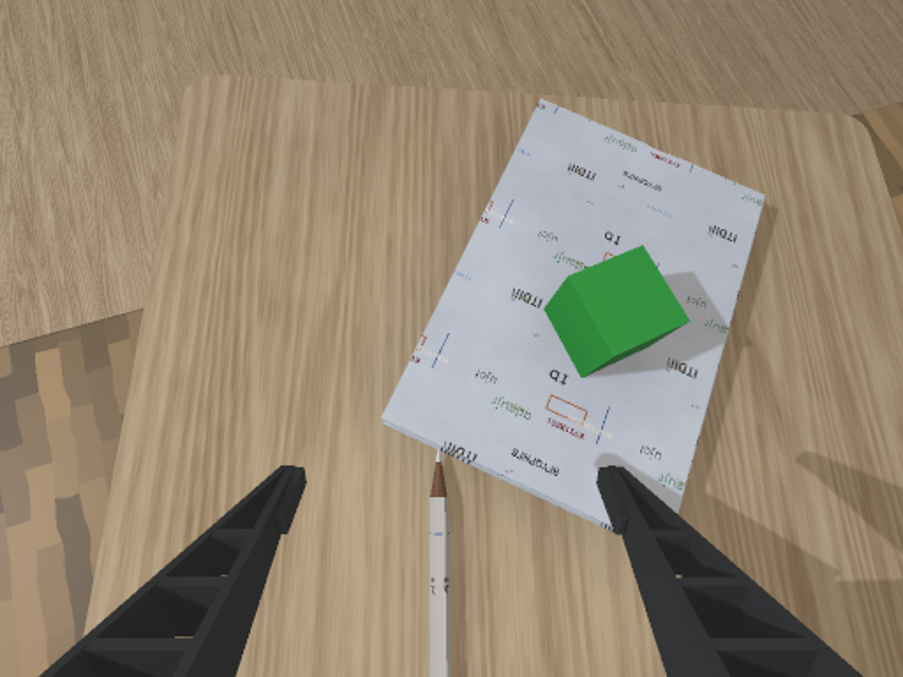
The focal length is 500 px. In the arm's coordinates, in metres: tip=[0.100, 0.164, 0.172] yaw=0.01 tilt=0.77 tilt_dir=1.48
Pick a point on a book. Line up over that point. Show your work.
Book: at (512, 351)
Spot straight below the gripper: (426, 487)
Error right in the image ~ 0.037 m
Error up in the image ~ 0.059 m
Image right, in the arm's axes = (cos(yaw), sin(yaw)) = (cos(0.01), sin(0.01)) = (1.000, 0.010)
Image up, in the arm's axes = (-sin(yaw), cos(yaw)) = (-0.010, 1.000)
Move = error right * image right + error up * image up = 0.037 * (1.000, 0.010) + 0.059 * (-0.010, 1.000) = (0.036, 0.059) m
New position = tip + move = (0.100, 0.164) + (0.036, 0.059) = (0.136, 0.223) m
Length of the move = sqrt(0.036**2 + 0.059**2) = 0.069 m
Lined up already (within 0.02 m)? 0.069 >= 0.02, so no
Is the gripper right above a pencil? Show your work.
Pencil: at (440, 577)
Spot straight below the gripper: (426, 487)
Error right in the image ~ 0.006 m
Error up in the image ~ -0.036 m
Image right, in the arm's axes = (cos(yaw), sin(yaw)) = (cos(0.01), sin(0.01)) = (1.000, 0.010)
Image up, in the arm's axes = (-sin(yaw), cos(yaw)) = (-0.010, 1.000)
Move = error right * image right + error up * image up = 0.006 * (1.000, 0.010) + (-0.036) * (-0.010, 1.000) = (0.006, -0.036) m
New position = tip + move = (0.100, 0.164) + (0.006, -0.036) = (0.106, 0.128) m
Length of the move = sqrt(0.006**2 + (-0.036)**2) = 0.036 m
Lined up (within 0.02 m)? 0.036 >= 0.02, so no
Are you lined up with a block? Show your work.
Block: at (614, 311)
Spot straight below the gripper: (426, 487)
Error right in the image ~ 0.071 m
Error up in the image ~ 0.066 m
Image right, in the arm's axes = (cos(yaw), sin(yaw)) = (cos(0.01), sin(0.01)) = (1.000, 0.010)
Image up, in the arm's axes = (-sin(yaw), cos(yaw)) = (-0.010, 1.000)
Move = error right * image right + error up * image up = 0.071 * (1.000, 0.010) + 0.066 * (-0.010, 1.000) = (0.070, 0.067) m
New position = tip + move = (0.100, 0.164) + (0.070, 0.067) = (0.170, 0.231) m
Length of the move = sqrt(0.070**2 + 0.067**2) = 0.097 m
Lined up (within 0.02 m)? 0.097 >= 0.02, so no
